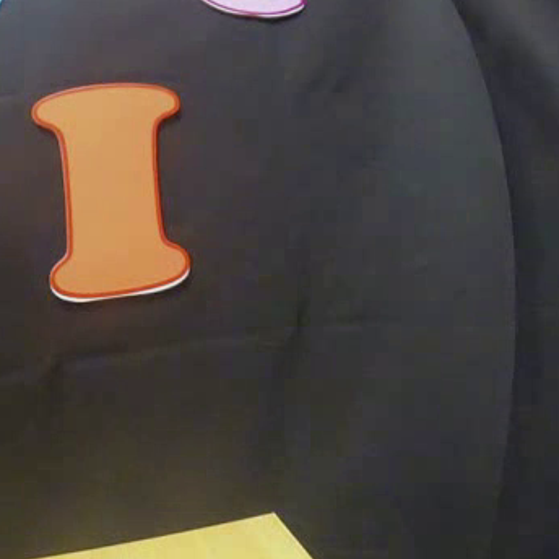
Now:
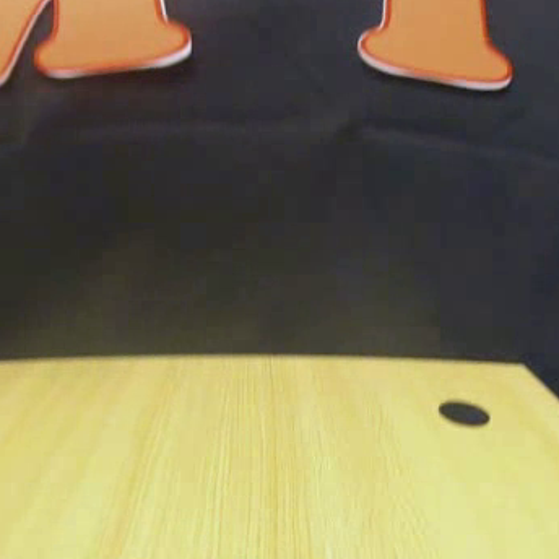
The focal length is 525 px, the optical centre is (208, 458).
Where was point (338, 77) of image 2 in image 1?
[39, 318]
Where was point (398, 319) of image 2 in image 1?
[146, 503]
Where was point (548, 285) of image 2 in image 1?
[273, 439]
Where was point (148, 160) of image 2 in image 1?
out of view
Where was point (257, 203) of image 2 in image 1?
[3, 439]
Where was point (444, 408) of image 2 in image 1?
out of view
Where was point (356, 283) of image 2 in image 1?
[101, 485]
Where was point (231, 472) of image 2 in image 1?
out of view
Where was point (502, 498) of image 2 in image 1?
out of view
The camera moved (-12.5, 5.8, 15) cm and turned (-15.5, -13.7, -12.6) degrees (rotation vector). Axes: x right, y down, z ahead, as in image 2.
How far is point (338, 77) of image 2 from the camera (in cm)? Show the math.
Match in image 1: (39, 318)
Lens distortion: too large to triangulate
Depth ≈ 36.2 cm
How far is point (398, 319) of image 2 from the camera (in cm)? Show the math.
Match in image 1: (146, 503)
Lens distortion: too large to triangulate
Depth ≈ 55.9 cm
